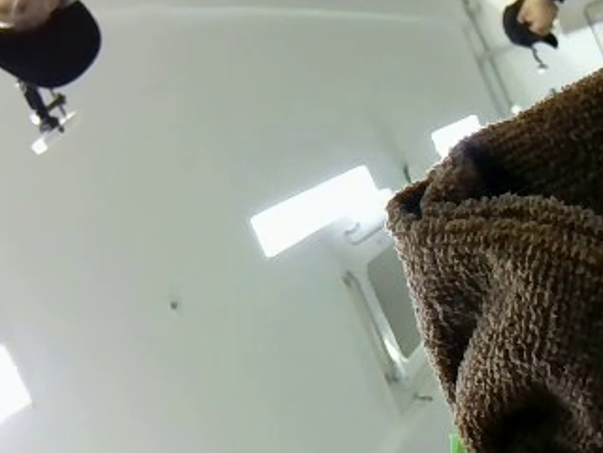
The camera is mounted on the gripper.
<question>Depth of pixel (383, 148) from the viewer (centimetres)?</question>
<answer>About 376.5 centimetres.</answer>
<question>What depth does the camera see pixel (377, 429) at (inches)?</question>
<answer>About 112.2 inches.</answer>
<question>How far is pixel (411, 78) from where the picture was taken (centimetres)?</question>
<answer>About 442.7 centimetres.</answer>
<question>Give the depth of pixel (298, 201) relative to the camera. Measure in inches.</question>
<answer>About 117.2 inches.</answer>
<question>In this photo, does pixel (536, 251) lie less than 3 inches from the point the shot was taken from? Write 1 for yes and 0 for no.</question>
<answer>0</answer>
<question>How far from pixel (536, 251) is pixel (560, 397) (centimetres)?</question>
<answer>About 2.5 centimetres.</answer>
